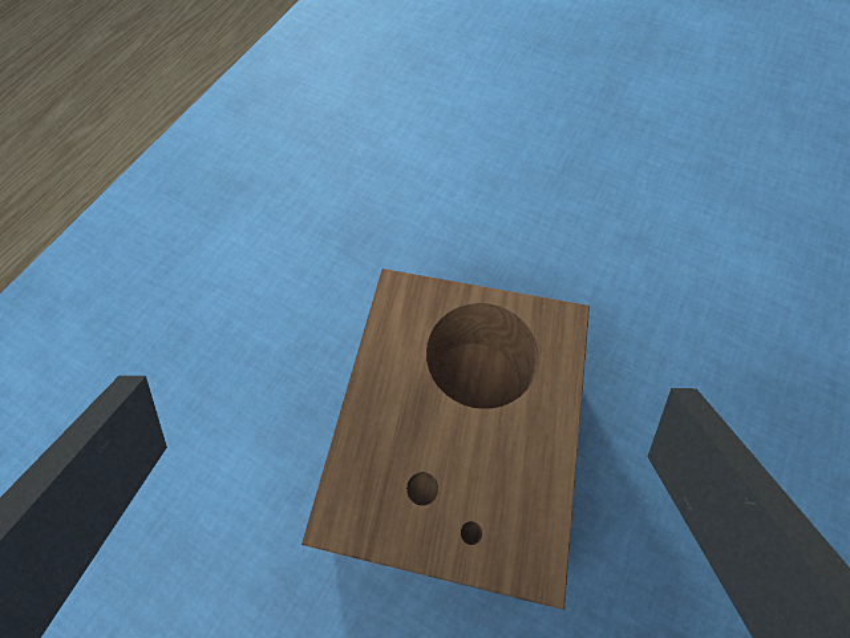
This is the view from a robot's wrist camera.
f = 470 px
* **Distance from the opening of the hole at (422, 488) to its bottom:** 0.008 metres
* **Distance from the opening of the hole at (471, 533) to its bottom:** 0.010 metres
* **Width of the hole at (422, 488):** 0.009 metres
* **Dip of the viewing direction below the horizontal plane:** 66 degrees
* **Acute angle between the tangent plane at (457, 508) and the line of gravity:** 90 degrees
